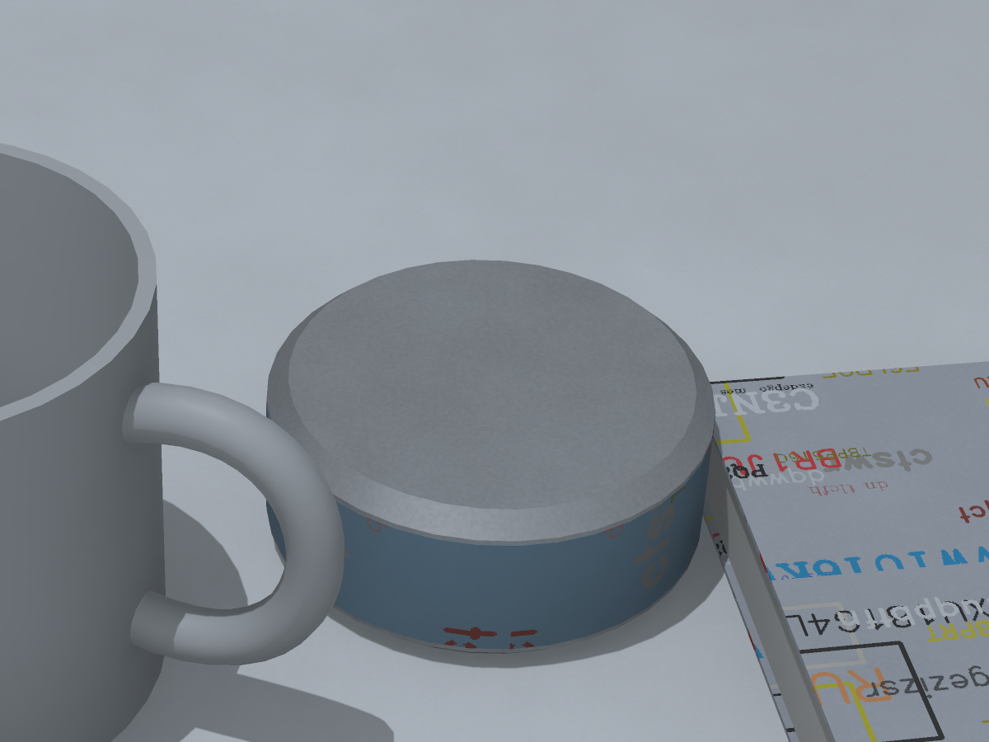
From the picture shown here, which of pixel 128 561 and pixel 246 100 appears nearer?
pixel 128 561

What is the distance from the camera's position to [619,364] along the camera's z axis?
508mm

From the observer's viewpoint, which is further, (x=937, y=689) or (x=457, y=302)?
(x=457, y=302)

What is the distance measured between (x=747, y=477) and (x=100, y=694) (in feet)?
0.425

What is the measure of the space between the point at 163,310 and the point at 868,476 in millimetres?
160

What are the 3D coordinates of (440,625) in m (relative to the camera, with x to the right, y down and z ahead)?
(-0.010, 0.046, 0.485)

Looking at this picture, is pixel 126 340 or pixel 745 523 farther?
pixel 745 523

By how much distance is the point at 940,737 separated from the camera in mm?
454

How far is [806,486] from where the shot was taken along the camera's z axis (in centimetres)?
50.5

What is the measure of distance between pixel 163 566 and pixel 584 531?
76mm

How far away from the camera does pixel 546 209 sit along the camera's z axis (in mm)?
612

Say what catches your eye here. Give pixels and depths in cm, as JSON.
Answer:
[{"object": "can", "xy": [499, 452], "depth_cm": 48.6}]

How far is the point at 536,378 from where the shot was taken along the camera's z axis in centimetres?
50.4

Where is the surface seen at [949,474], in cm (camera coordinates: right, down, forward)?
(8.7, 2.0, 51.1)

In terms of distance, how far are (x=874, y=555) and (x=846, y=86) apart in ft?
0.663

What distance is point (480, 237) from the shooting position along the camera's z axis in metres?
0.602

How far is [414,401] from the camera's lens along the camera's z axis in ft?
1.628

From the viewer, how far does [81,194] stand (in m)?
0.465
